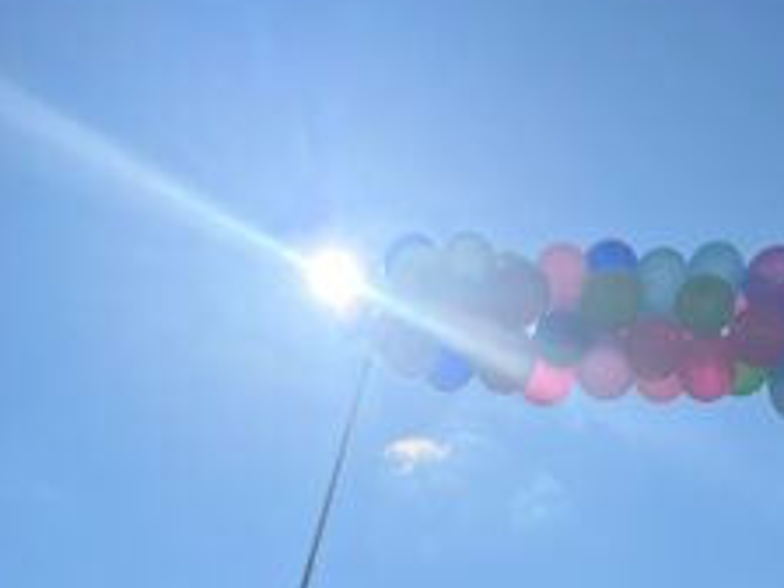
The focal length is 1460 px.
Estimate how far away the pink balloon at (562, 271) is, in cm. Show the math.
Edge pixels: (562, 243), (562, 308)
Real span ≈ 36.3 cm
Span in the image = 308 − 243 = 65 px
Depth = focal length × real span ÷ span in the image = 1460 × 36.3 ÷ 65 = 815.4 cm
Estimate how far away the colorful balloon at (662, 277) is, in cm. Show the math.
Edge pixels: (662, 247), (662, 316)
Real span ≈ 38.6 cm
Span in the image = 316 − 247 = 69 px
Depth = focal length × real span ÷ span in the image = 1460 × 38.6 ÷ 69 = 816.8 cm
